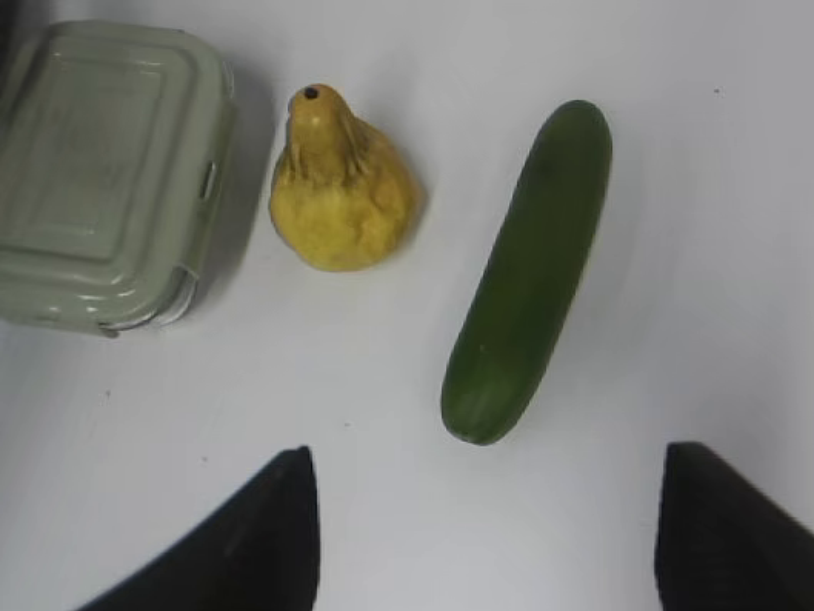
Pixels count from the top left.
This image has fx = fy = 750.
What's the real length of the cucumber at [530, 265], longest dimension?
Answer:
18 centimeters
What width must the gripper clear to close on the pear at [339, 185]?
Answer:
7 centimeters
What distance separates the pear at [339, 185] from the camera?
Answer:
33 centimeters
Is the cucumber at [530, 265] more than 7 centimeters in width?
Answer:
No
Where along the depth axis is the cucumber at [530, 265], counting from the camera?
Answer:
34 centimeters
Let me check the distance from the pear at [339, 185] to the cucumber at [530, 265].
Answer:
9 centimeters
